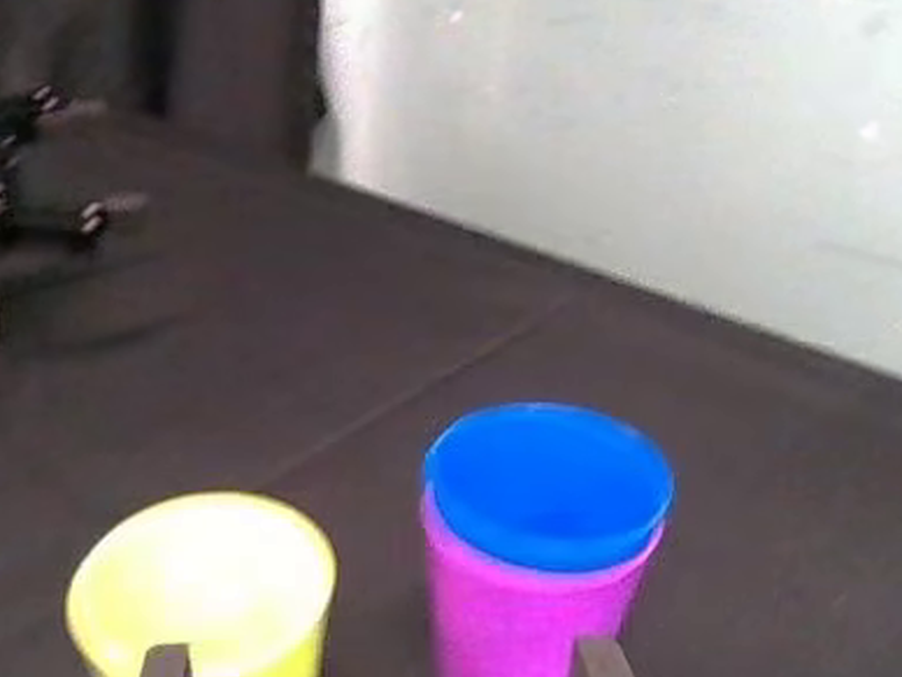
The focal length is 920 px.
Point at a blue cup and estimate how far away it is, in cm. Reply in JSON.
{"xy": [554, 487], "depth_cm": 27.3}
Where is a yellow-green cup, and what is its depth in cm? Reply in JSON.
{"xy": [224, 578], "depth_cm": 25.4}
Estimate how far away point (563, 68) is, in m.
0.83
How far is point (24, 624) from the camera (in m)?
0.33
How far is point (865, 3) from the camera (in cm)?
62.9
